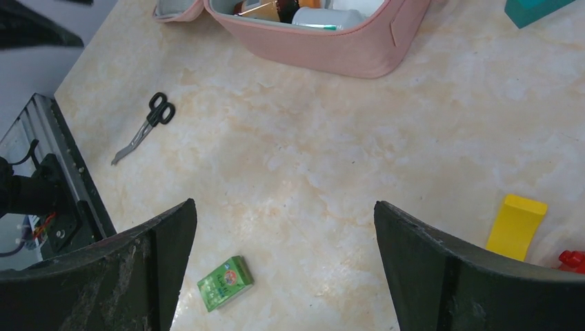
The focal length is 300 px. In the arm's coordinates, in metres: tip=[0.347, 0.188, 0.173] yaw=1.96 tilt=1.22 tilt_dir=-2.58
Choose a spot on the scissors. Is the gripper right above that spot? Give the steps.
Scissors: at (161, 114)
Where the gripper would land: (356, 234)
Error right in the image ≈ -0.287 m
Error up in the image ≈ 0.192 m
Image right, in the arm's axes = (cos(yaw), sin(yaw)) = (cos(1.96), sin(1.96)) = (-0.379, 0.925)
Image up, in the arm's axes = (-sin(yaw), cos(yaw)) = (-0.925, -0.379)
Move = error right × image right + error up × image up = -0.287 × (-0.379, 0.925) + 0.192 × (-0.925, -0.379) = (-0.069, -0.338) m
Goal = tip + move = (0.347, 0.188) + (-0.069, -0.338) = (0.278, -0.150) m
Distance to move = √((-0.069)² + (-0.338)²) = 0.345 m
Lined up (within 0.02 m)? 0.345 ≥ 0.02, so no
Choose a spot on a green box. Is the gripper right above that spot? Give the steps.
Green box: at (226, 283)
Where the gripper would land: (356, 234)
Error right in the image ≈ -0.140 m
Error up in the image ≈ -0.046 m
Image right, in the arm's axes = (cos(yaw), sin(yaw)) = (cos(1.96), sin(1.96)) = (-0.379, 0.925)
Image up, in the arm's axes = (-sin(yaw), cos(yaw)) = (-0.925, -0.379)
Move = error right × image right + error up × image up = -0.140 × (-0.379, 0.925) + (-0.046) × (-0.925, -0.379) = (0.096, -0.112) m
Goal = tip + move = (0.347, 0.188) + (0.096, -0.112) = (0.443, 0.076) m
Distance to move = √(0.096² + (-0.112)²) = 0.148 m
Lined up (within 0.02 m)? 0.148 ≥ 0.02, so no
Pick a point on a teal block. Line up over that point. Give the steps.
Teal block: at (527, 16)
Where the gripper would land: (356, 234)
Error right in the image ≈ 0.165 m
Error up in the image ≈ 0.173 m
Image right, in the arm's axes = (cos(yaw), sin(yaw)) = (cos(1.96), sin(1.96)) = (-0.379, 0.925)
Image up, in the arm's axes = (-sin(yaw), cos(yaw)) = (-0.925, -0.379)
Move = error right × image right + error up × image up = 0.165 × (-0.379, 0.925) + 0.173 × (-0.925, -0.379) = (-0.223, 0.087) m
Goal = tip + move = (0.347, 0.188) + (-0.223, 0.087) = (0.124, 0.275) m
Distance to move = √((-0.223)² + 0.087²) = 0.239 m
Lined up before the move (within 0.02 m)? 0.239 ≥ 0.02, so no
